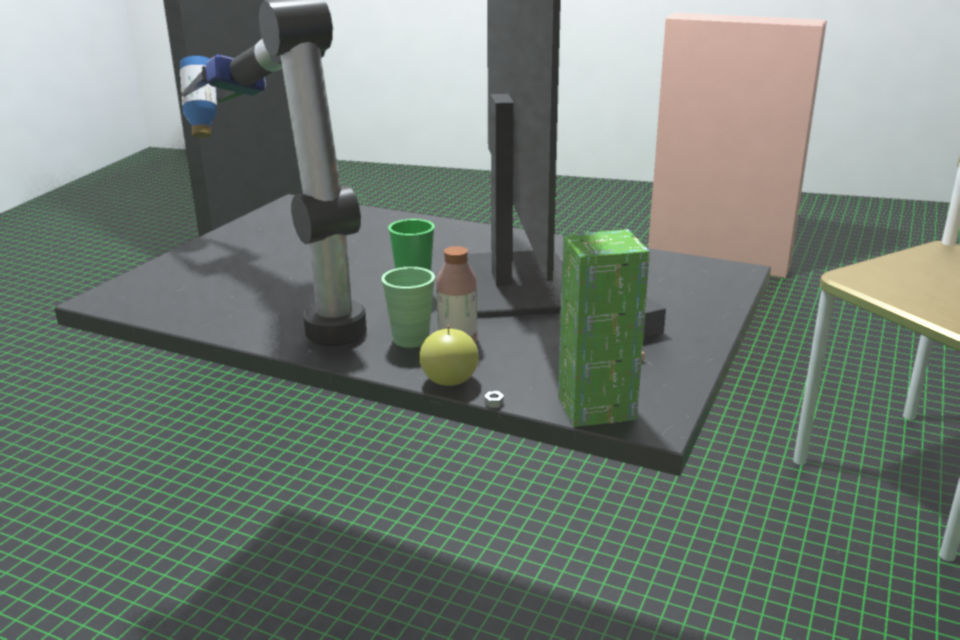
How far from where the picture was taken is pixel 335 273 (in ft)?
3.871

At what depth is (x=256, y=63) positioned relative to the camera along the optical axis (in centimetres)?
137.0

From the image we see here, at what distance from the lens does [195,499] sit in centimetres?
200.3

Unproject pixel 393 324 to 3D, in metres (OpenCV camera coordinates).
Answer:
(-0.113, 0.006, 1.194)

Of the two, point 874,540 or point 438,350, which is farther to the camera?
point 874,540

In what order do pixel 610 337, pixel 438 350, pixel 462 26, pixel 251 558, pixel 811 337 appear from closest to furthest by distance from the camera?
pixel 610 337 < pixel 438 350 < pixel 251 558 < pixel 811 337 < pixel 462 26

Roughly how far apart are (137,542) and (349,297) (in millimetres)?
977

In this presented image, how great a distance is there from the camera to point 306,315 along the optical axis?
3.980 feet

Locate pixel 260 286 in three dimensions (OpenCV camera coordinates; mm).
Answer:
(-332, -51, 1387)

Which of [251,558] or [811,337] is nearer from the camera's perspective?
[251,558]

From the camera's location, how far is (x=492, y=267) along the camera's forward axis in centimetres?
138.4

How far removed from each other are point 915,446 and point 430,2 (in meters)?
2.761

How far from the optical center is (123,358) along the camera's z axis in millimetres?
2598

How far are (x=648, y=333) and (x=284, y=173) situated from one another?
2.278m

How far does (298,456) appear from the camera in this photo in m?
2.148

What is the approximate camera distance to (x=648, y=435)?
1.008m

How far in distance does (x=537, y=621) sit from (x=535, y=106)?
99.3 centimetres
